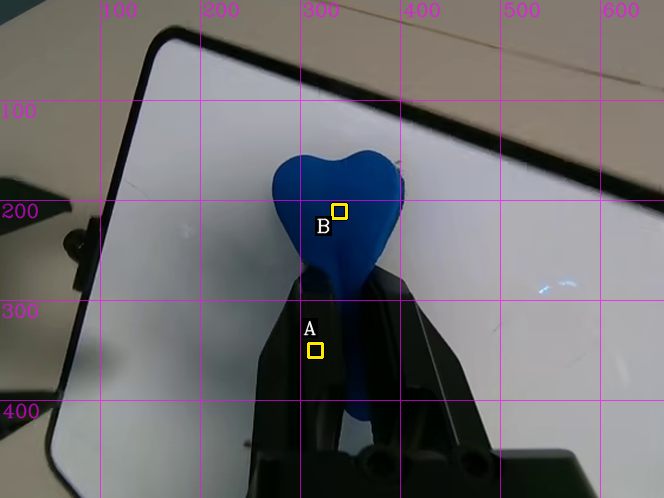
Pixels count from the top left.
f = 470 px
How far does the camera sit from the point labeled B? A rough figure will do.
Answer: approximately 12 cm
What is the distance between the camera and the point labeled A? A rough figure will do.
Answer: approximately 9 cm
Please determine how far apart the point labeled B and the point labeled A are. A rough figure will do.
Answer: approximately 4 cm
